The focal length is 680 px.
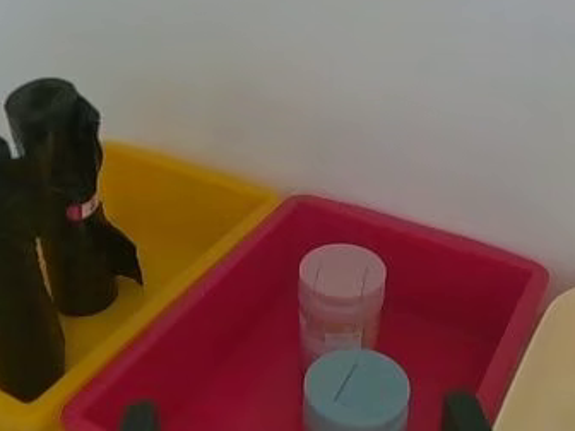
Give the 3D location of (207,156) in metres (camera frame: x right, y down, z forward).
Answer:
(-0.061, -0.045, 0.520)

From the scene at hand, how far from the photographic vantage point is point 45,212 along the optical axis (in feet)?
1.364

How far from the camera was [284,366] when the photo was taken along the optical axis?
425mm

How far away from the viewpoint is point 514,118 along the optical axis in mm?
384

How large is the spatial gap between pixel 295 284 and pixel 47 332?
177 millimetres

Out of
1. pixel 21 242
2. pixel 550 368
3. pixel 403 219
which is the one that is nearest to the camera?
pixel 21 242

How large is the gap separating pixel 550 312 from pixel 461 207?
0.092m

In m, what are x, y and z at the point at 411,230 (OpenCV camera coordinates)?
(0.080, 0.010, 0.437)

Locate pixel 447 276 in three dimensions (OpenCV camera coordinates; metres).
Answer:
(0.102, 0.039, 0.431)

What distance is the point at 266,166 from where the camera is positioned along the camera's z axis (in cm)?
49.5

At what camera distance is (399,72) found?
40.8cm

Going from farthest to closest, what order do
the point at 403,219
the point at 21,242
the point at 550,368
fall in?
the point at 403,219, the point at 550,368, the point at 21,242

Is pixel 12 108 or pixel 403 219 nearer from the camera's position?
pixel 12 108

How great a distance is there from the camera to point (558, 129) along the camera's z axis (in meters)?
0.374

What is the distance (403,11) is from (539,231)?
15.3cm

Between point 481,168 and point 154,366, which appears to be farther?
point 481,168

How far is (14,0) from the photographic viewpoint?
1.817ft

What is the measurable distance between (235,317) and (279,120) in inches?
5.53

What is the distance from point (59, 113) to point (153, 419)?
265mm

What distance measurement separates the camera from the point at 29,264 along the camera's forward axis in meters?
0.366

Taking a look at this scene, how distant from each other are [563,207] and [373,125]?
124 mm

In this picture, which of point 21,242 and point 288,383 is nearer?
point 21,242

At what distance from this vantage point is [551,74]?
363 millimetres
